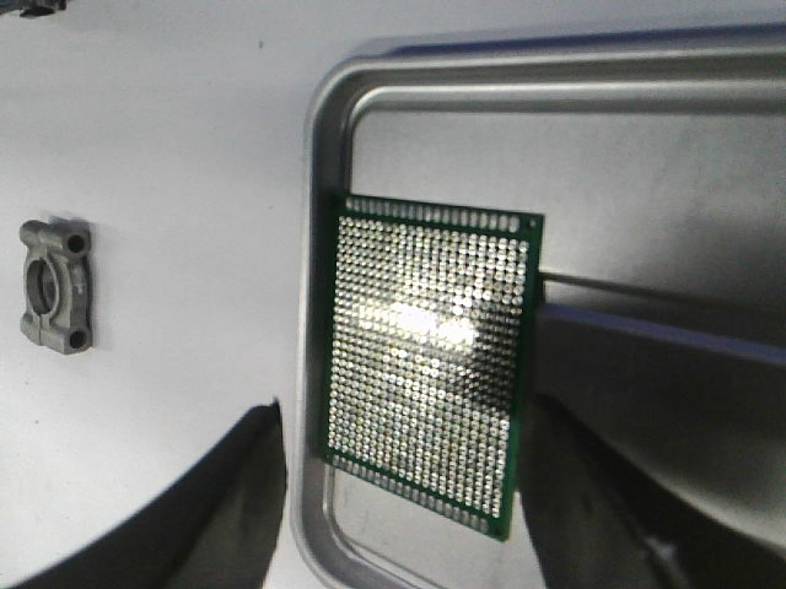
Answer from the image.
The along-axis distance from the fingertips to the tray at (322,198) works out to 2.5 in.
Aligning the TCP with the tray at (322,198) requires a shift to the left.
